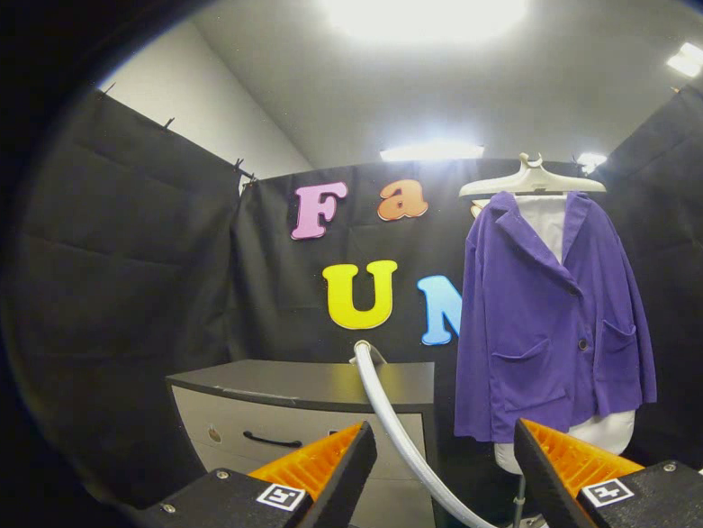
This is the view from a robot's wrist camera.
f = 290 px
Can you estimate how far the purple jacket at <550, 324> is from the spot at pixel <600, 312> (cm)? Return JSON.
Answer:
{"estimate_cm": 11.4}
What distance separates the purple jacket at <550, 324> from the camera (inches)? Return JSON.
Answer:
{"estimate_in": 18.6}
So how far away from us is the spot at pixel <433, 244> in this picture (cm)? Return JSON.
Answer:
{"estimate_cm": 118.2}
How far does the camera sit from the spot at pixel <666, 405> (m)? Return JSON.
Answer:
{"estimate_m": 0.427}
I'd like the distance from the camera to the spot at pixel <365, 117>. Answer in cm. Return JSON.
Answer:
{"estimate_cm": 245.5}
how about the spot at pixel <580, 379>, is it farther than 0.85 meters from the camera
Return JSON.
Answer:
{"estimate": false}
